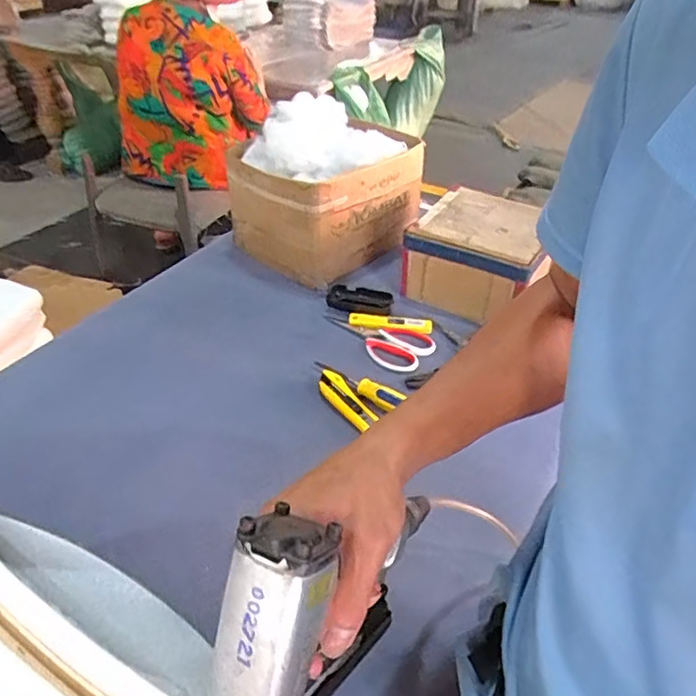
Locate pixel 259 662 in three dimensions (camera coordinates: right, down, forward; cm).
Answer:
(-4.1, 14.4, 26.7)

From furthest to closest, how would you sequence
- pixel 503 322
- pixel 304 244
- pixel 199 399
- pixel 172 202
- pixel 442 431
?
pixel 172 202 > pixel 304 244 > pixel 199 399 > pixel 503 322 > pixel 442 431

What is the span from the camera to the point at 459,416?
0.384 meters

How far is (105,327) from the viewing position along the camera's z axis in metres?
0.969

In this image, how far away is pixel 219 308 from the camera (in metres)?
1.011

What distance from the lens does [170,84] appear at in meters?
1.847

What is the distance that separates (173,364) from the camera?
2.941 feet

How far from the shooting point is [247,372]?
0.870m

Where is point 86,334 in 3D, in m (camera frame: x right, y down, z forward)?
(-0.426, -0.023, 0.950)

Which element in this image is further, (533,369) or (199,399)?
(199,399)

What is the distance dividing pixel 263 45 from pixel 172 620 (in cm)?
242.6

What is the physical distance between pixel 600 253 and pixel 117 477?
60.5 centimetres

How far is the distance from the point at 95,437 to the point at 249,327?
1.003ft

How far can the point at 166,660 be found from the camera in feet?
1.186

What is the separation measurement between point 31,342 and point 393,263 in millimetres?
968

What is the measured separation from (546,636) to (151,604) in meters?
0.250

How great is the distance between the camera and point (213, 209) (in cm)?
208.5

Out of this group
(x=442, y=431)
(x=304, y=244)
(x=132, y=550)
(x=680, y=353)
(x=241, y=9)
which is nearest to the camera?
(x=680, y=353)

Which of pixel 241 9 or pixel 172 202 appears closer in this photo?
pixel 172 202

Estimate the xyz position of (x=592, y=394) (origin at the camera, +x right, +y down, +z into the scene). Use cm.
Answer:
(12.8, 2.5, 30.6)

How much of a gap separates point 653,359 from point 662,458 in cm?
4.4

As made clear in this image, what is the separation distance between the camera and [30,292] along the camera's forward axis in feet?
4.947
